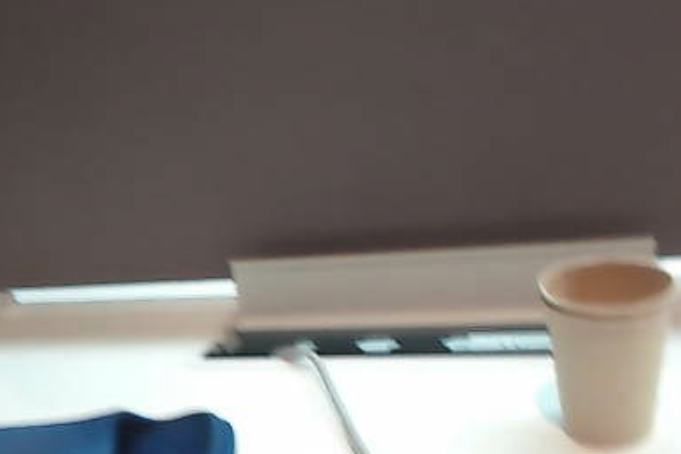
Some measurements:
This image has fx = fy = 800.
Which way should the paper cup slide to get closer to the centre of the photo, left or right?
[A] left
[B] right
A
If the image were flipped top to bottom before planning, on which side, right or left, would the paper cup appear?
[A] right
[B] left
A
